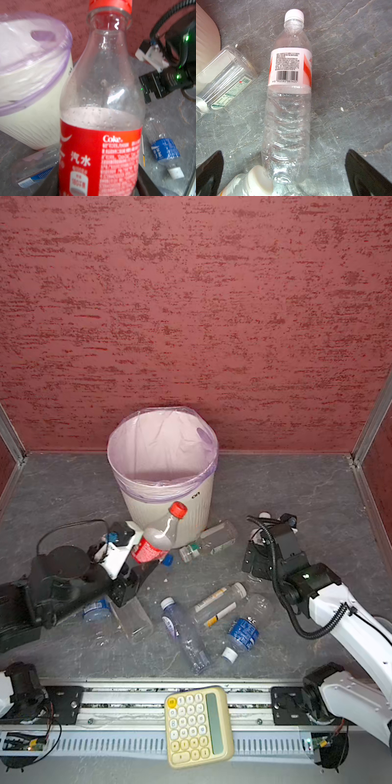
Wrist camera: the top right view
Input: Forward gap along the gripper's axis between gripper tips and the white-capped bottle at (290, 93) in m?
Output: 0.078
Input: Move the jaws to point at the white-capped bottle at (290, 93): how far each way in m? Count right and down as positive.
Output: 0.011, -0.007
